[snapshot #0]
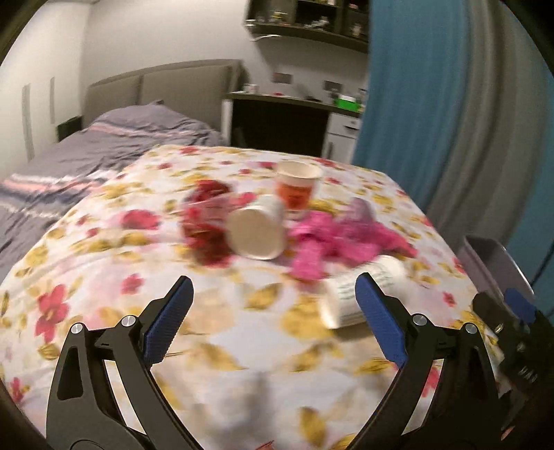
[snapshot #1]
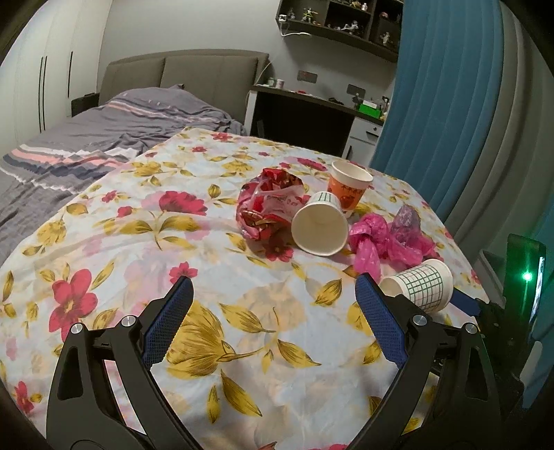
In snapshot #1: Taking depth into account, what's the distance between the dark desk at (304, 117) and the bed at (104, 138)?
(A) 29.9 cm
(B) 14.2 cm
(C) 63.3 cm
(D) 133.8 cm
D
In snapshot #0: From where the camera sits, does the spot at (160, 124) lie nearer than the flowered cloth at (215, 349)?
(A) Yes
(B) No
B
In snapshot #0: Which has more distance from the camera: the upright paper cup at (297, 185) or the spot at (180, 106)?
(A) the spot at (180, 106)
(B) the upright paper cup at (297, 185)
A
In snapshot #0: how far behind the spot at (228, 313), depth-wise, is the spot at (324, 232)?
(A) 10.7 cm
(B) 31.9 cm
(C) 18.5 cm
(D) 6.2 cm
D
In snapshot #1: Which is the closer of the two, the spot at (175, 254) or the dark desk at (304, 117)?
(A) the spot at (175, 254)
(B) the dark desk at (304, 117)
A
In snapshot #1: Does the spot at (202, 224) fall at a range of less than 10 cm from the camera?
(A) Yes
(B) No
B
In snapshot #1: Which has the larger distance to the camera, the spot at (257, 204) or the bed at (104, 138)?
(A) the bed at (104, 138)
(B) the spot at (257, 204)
A
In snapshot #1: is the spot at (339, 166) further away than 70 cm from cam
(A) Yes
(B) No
B
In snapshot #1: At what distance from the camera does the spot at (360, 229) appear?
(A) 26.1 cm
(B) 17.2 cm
A
